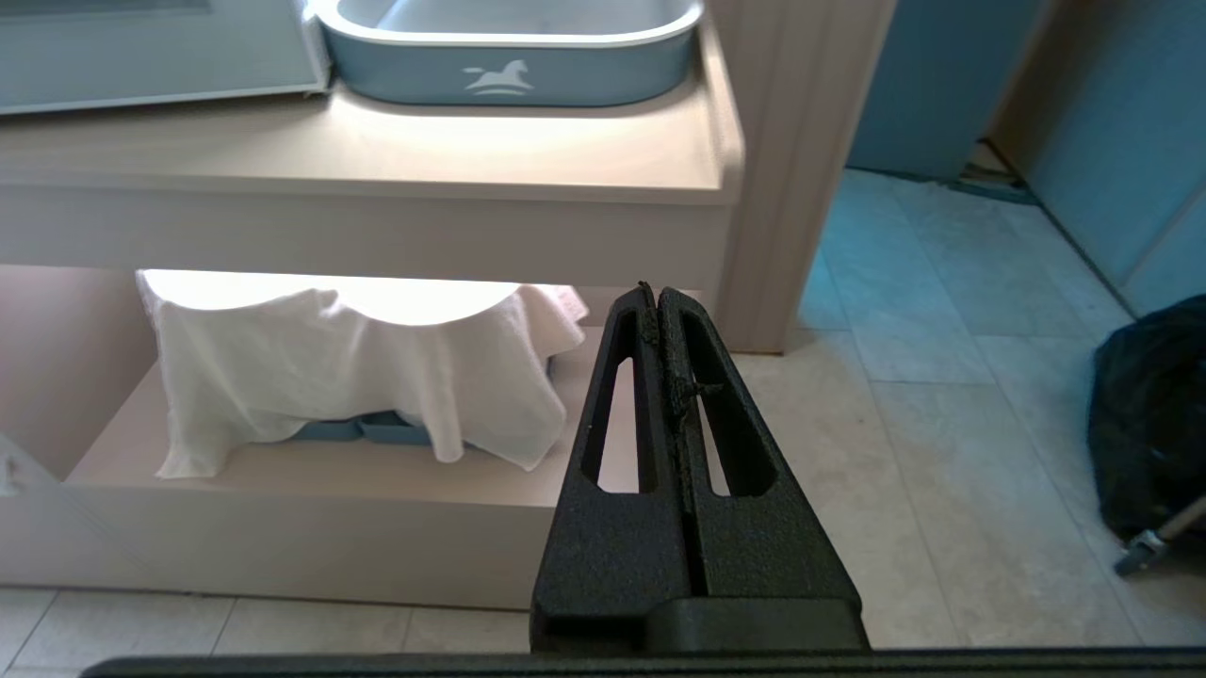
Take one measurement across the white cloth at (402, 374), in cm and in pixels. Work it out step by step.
Actual size ≈ 49.3 cm
Endpoints: (163, 374), (545, 374)
Apparent size = 545 − 163 = 382 px
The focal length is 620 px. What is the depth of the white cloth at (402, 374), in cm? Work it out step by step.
Depth = focal length × actual size ÷ apparent size = 620 × 49.3 ÷ 382 = 80.0 cm
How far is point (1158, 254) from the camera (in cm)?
160.9
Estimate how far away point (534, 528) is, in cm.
85.4
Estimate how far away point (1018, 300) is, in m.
1.681
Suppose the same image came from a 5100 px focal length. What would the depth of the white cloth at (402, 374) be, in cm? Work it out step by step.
Depth = focal length × actual size ÷ apparent size = 5100 × 49.3 ÷ 382 = 658.2 cm
